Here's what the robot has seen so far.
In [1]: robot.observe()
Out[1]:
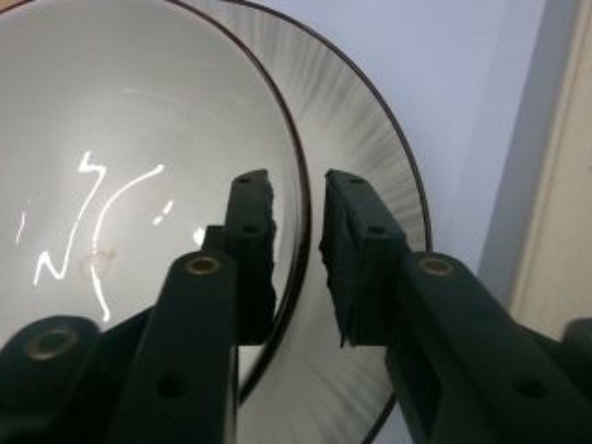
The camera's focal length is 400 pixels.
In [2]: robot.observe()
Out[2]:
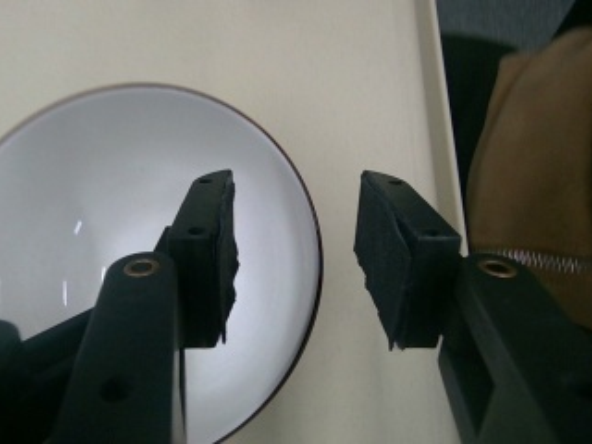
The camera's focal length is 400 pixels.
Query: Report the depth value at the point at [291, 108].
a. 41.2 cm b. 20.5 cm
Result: b
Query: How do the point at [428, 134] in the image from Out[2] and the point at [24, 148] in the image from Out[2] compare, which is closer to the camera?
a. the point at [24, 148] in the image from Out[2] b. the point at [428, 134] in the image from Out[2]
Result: a
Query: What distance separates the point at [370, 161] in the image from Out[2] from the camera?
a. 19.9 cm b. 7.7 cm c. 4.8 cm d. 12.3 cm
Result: a
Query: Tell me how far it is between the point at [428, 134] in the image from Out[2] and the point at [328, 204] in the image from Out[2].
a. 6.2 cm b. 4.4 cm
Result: a
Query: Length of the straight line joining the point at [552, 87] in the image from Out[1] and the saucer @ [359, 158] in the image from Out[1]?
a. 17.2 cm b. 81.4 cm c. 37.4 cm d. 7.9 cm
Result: d
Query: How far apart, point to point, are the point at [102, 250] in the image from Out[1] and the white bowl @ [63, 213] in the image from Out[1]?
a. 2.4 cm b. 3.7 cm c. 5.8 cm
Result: a
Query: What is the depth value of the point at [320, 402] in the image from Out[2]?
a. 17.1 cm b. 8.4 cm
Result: a
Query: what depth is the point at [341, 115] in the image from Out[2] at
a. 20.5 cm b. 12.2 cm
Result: a
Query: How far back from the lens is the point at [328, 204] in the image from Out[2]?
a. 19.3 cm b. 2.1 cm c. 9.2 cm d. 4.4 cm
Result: a
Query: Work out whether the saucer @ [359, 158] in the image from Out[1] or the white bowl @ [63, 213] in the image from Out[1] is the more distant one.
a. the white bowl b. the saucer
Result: a
